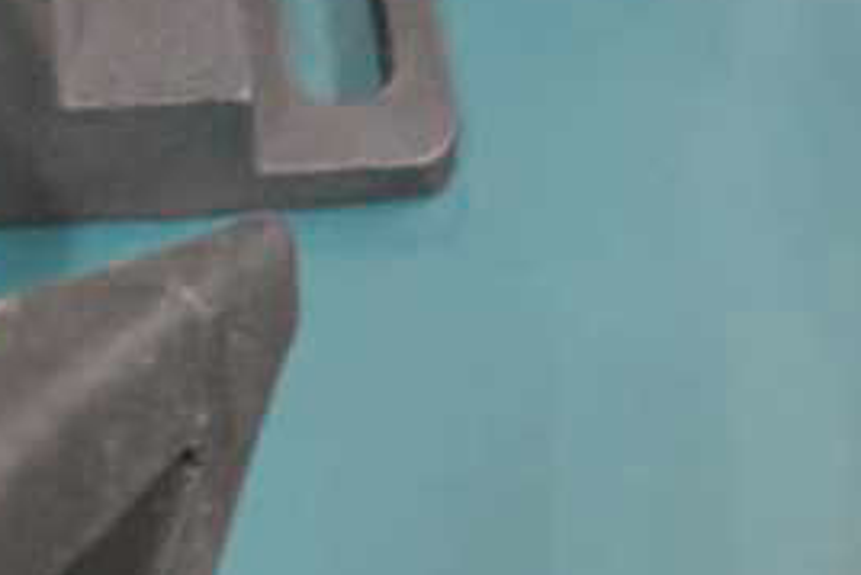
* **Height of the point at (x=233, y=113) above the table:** 2.6cm
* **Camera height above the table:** 26.1cm
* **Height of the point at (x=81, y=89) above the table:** 3.0cm
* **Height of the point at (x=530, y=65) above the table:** 0.0cm
